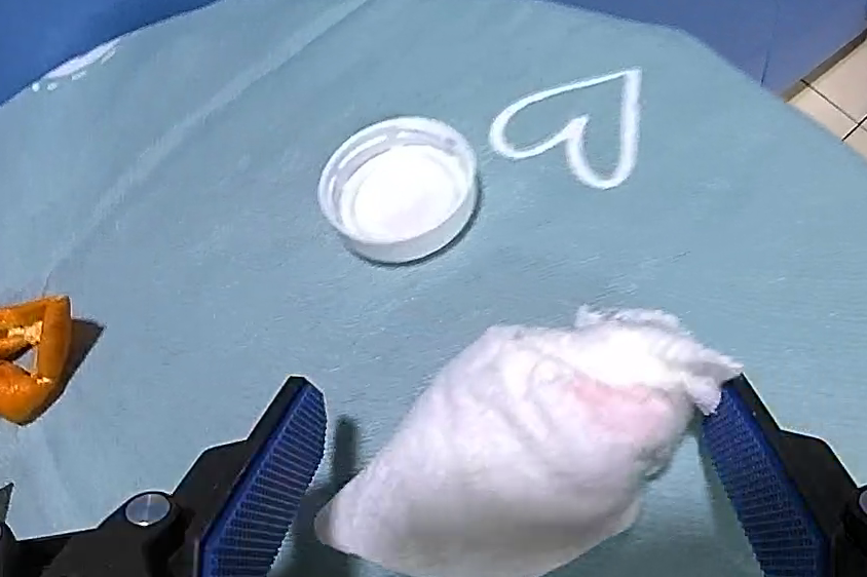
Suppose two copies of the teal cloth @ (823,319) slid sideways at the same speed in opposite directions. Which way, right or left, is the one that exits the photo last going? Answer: left
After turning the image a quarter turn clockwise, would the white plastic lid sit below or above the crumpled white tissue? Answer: above
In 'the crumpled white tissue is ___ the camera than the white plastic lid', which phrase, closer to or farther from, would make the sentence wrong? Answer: farther from
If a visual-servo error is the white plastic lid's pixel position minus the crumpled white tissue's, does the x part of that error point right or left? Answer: left
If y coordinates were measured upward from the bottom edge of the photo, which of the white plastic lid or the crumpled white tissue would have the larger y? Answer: the white plastic lid
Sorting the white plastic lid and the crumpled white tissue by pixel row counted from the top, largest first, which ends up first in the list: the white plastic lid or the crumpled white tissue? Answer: the crumpled white tissue
